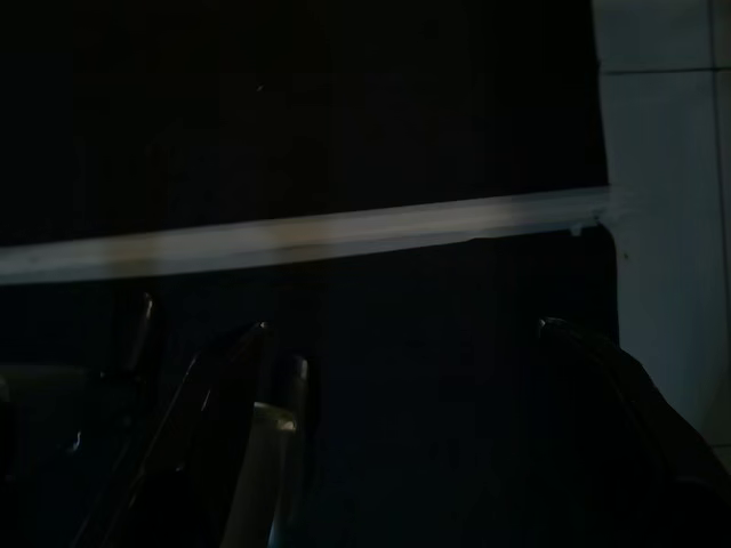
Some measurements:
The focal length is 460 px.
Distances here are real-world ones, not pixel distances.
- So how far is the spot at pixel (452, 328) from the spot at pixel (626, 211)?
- 32.2 cm
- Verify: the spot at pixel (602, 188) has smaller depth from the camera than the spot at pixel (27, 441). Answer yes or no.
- no
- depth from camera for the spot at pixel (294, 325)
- 64.4 cm
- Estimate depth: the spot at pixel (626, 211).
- 69.2 cm
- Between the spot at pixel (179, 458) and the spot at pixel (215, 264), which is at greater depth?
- the spot at pixel (215, 264)
